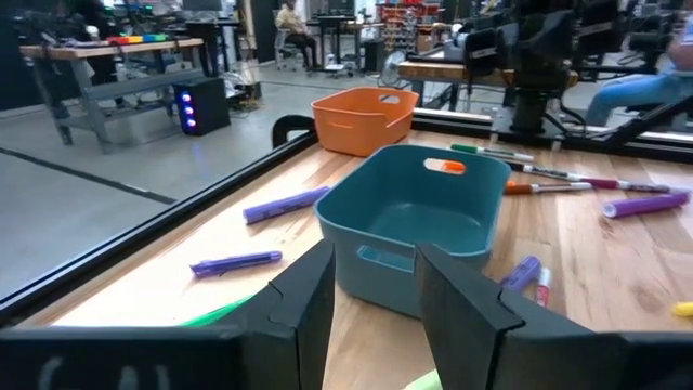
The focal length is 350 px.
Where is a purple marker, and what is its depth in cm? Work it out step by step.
Location: (210, 267)
Edge pixels: (193, 271), (281, 255)
Size in the image = sqrt((281 - 193)**2 + (271 - 255)**2) = 89 px
True size ~ 8.5 cm
Distance from the camera = focal length * true size / size in the image = 350 * 8.5 / 89 = 33.4 cm
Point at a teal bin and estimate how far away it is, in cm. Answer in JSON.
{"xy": [401, 205], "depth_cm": 43.9}
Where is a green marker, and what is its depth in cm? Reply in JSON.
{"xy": [511, 153], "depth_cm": 61.3}
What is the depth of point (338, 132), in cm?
60.9
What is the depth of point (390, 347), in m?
0.266
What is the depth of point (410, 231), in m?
0.398
